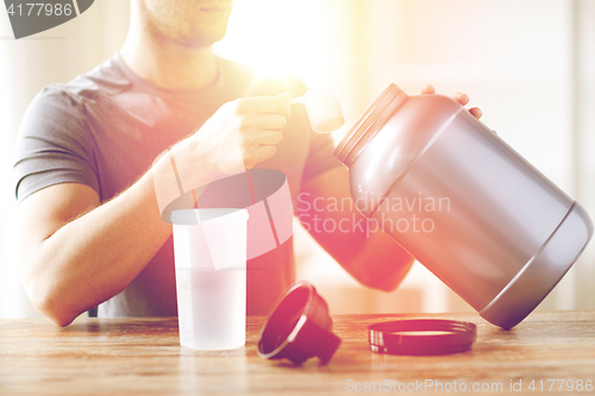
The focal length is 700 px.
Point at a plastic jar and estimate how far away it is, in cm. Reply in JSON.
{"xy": [463, 203], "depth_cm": 69.4}
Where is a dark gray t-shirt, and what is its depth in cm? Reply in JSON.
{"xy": [129, 145], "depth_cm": 111.0}
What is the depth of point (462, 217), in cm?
69.6
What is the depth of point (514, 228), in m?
0.692
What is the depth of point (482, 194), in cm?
69.4
